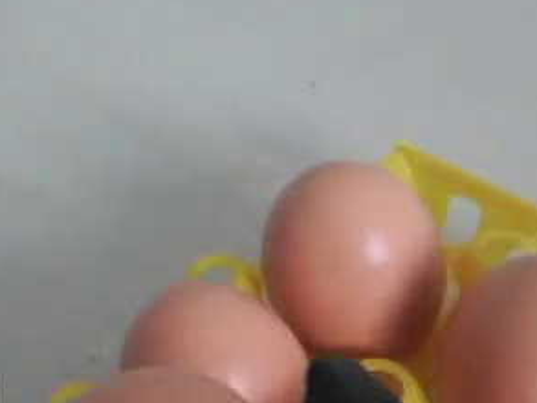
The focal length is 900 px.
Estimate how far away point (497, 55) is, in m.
0.327
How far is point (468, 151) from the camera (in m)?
0.300
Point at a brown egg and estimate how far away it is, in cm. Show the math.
Location: (352, 257)
Opposite edges: (263, 261), (444, 261)
Size in the image = 444 − 263 = 181 px
True size ≈ 4.0 cm
Distance = focal length × true size / size in the image = 900 × 4.0 / 181 = 19.9 cm
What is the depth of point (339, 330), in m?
0.202
